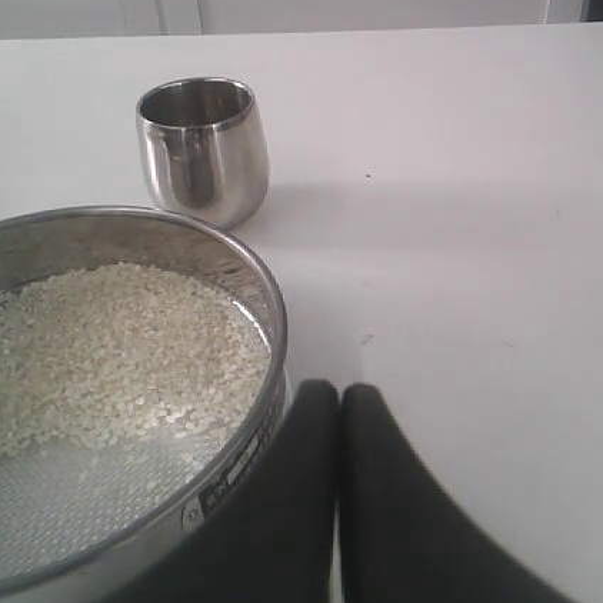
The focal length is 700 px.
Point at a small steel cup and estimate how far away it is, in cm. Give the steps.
Position in the image: (190, 139)
Opposite edges: (144, 162), (264, 145)
Size in the image = √((264 - 144)² + (162 - 145)²) = 121 px
Physical size ≈ 7.0 cm
Depth = focal length × physical size / size in the image = 700 × 7.0 / 121 = 40.5 cm
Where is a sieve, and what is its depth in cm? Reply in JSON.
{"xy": [29, 536], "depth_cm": 27.9}
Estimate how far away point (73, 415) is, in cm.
32.7
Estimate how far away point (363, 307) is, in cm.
37.7
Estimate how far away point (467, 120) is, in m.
0.54
